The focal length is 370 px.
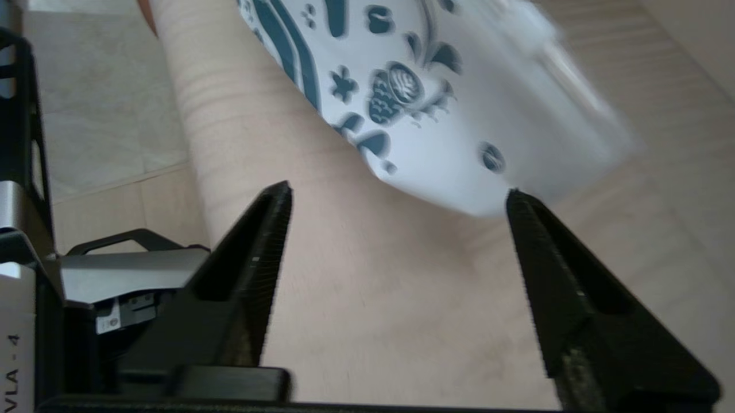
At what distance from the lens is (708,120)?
251 mm

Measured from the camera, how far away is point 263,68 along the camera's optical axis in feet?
0.796

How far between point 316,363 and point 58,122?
1395 millimetres

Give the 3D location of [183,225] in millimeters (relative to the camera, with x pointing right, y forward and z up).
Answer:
(-509, 1006, -49)

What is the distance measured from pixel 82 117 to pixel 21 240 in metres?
1.021

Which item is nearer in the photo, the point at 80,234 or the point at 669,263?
the point at 669,263

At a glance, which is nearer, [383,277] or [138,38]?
[383,277]

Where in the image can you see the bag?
(460, 114)

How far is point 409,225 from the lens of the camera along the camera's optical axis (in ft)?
0.651

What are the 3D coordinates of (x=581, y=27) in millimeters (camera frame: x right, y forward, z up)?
(163, 283, 138)

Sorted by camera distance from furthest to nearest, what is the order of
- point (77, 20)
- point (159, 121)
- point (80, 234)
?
point (77, 20) > point (159, 121) > point (80, 234)

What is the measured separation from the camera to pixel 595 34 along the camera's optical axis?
28.1 centimetres

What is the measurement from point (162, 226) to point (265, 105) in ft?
3.043

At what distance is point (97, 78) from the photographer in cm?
121.5

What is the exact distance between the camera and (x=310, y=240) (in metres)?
0.190

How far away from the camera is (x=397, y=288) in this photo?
7.14 inches

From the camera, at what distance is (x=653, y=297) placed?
187 mm

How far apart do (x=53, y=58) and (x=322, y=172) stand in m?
1.548
